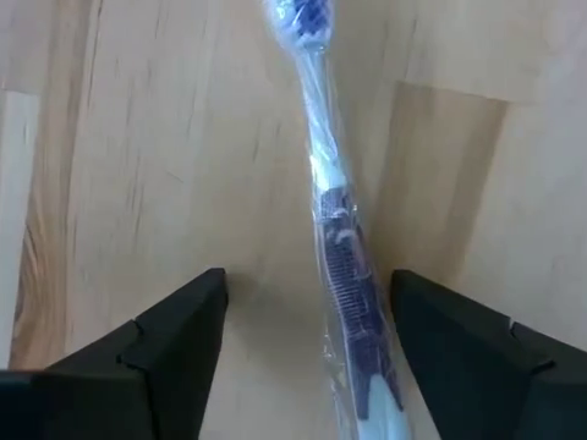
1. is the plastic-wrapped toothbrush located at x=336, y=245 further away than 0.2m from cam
No.
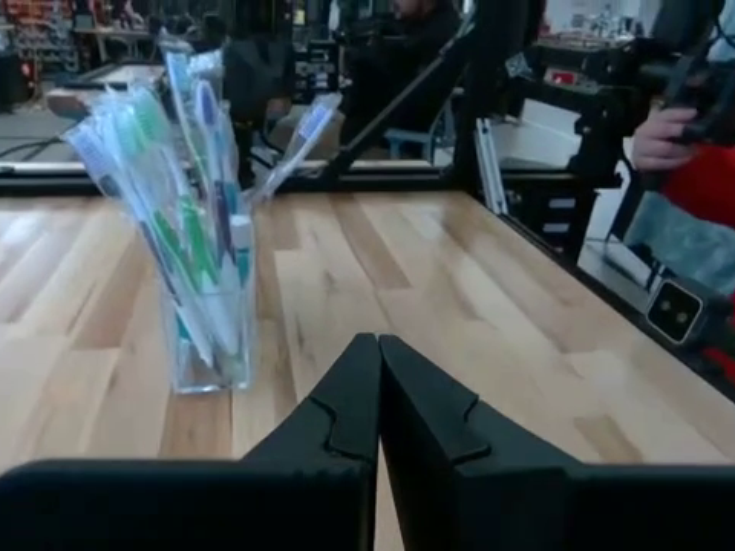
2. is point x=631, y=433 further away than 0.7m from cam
No.
